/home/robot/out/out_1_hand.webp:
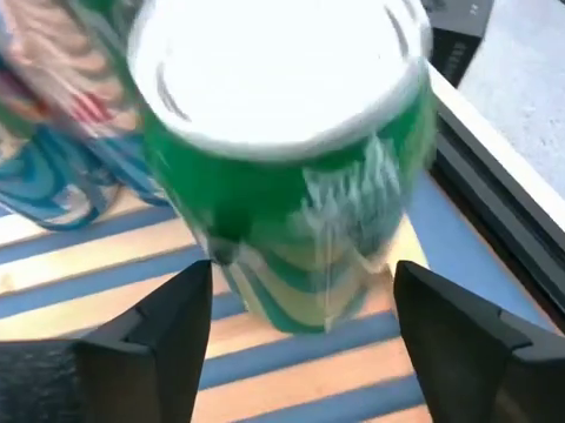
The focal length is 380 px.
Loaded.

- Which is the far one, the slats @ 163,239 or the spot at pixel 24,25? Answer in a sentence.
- The slats @ 163,239 are the farther one.
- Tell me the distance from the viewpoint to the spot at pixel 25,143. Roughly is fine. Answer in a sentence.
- That's 14 cm.
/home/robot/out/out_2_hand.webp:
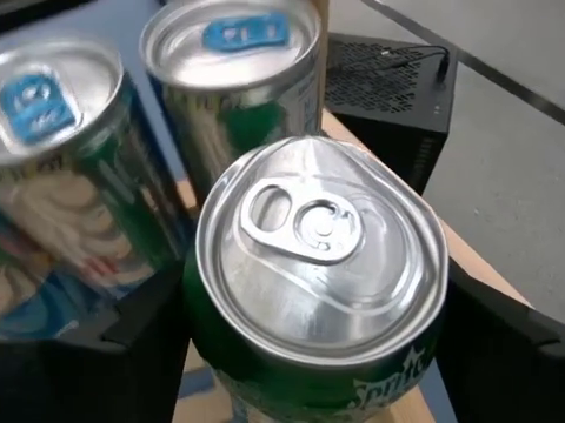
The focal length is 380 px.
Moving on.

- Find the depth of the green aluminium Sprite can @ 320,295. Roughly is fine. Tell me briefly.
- Close to 8 cm.
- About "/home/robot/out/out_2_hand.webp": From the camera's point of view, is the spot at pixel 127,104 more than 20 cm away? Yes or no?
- No
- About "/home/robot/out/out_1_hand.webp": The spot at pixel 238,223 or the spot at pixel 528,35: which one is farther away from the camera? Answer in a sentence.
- That would be the spot at pixel 528,35.
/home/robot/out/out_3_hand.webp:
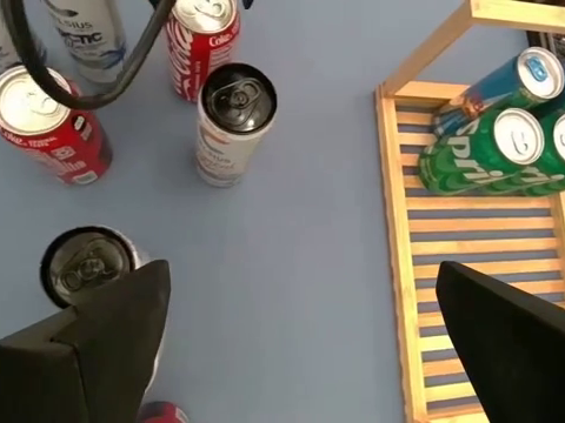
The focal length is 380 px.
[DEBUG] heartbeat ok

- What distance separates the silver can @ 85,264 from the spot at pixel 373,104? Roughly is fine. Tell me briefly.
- Looks like 38 cm.
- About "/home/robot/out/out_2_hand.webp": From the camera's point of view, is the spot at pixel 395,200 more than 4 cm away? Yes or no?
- Yes
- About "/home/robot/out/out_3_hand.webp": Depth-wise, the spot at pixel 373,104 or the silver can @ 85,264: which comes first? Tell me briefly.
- Closer: the silver can @ 85,264
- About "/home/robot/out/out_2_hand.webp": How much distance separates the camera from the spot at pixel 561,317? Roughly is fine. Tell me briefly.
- Estimated at 105 cm.
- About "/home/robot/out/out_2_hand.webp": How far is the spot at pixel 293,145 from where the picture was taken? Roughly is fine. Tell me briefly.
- Roughly 9 cm.
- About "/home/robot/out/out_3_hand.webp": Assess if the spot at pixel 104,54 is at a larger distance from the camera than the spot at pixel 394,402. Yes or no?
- No
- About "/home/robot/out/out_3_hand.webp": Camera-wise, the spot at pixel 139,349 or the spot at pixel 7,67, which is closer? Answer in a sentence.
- I'd say the spot at pixel 139,349.
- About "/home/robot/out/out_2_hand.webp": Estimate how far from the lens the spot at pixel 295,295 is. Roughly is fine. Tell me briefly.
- Looks like 8 cm.
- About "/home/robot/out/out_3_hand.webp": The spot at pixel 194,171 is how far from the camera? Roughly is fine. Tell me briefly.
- Estimated at 40 cm.
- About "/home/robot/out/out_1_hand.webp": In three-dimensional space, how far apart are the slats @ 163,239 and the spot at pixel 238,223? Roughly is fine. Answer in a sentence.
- I get 12 cm.
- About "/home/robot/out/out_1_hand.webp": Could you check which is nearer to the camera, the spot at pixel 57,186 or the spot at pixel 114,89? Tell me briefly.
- the spot at pixel 114,89
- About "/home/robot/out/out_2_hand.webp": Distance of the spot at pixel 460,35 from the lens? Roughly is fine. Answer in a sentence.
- The spot at pixel 460,35 sits about 180 cm away.
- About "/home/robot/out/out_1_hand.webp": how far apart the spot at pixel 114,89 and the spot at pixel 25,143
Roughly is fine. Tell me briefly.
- Around 5 cm, point to point.
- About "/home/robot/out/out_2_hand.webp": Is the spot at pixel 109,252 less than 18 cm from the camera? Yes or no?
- Yes
